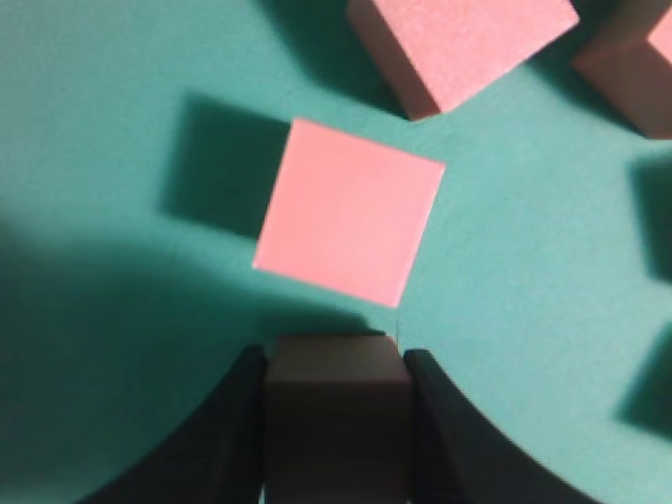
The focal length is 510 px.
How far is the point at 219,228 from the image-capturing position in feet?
0.418

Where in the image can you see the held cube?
(336,404)

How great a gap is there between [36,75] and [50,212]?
3.2 cm

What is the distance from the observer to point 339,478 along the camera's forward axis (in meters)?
0.098

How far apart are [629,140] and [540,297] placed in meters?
0.046

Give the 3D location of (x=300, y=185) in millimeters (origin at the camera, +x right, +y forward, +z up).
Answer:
(-7, 97, 9)

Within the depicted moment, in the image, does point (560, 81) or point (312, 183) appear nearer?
point (312, 183)

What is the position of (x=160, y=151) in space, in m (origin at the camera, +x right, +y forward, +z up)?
(-0.043, 0.124, 0.019)

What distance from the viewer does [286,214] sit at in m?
0.098

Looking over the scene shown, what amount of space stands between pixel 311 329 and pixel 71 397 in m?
0.063

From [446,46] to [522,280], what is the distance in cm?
6.7

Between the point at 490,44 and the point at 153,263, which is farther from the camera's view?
the point at 153,263

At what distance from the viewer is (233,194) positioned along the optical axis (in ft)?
0.415

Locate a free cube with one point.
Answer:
(349, 213)

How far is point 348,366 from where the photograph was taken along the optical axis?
10.4 centimetres

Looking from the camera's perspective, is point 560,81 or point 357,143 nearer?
point 357,143

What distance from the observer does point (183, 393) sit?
13.4 centimetres

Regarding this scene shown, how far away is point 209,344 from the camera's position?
0.433ft

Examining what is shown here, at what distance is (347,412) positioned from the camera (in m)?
0.096
